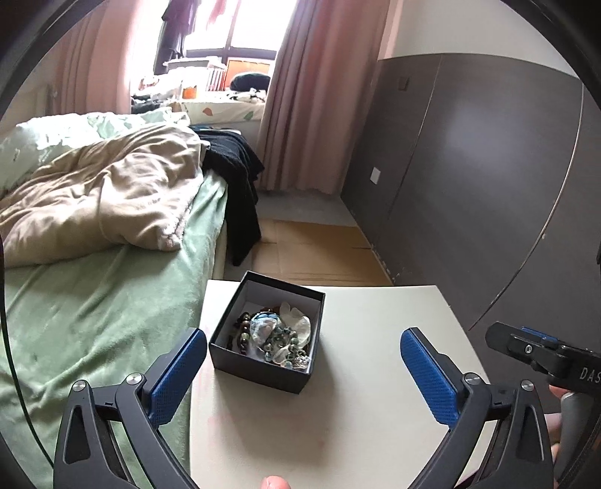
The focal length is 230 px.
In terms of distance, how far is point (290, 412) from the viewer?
21.2 centimetres

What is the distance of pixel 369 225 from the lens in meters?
1.359

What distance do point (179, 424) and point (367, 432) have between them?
20.6 cm

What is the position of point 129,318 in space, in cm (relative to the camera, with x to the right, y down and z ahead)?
(-23.2, 7.6, 24.0)

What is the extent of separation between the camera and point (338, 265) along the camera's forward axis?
1138 mm

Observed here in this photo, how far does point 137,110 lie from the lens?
104.5cm

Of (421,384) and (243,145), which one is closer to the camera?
(421,384)

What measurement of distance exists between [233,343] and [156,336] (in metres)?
0.104

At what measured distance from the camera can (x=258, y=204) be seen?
146.5 centimetres

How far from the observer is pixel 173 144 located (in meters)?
0.544

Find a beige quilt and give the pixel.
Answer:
(104, 203)

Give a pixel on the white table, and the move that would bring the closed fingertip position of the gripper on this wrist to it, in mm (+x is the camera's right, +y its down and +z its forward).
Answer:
[356, 413], offset (63, 140, 90)

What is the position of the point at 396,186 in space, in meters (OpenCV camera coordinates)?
(0.488, -0.387, 1.088)

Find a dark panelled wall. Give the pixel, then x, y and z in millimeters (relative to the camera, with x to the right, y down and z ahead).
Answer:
[469,169], at (608, -335, 632)

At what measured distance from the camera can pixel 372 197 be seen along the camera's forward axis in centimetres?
133.3

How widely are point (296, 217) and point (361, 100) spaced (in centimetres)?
92.8

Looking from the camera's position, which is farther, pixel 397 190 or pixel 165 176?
pixel 397 190

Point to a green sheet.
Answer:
(94,319)

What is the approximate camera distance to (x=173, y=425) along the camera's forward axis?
0.546 ft

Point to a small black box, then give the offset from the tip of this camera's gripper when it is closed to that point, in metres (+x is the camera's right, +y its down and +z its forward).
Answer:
[259, 371], offset (-0.042, 0.074, 0.078)

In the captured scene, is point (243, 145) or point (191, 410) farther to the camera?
point (243, 145)

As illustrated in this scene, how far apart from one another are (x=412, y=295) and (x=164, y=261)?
0.446 meters
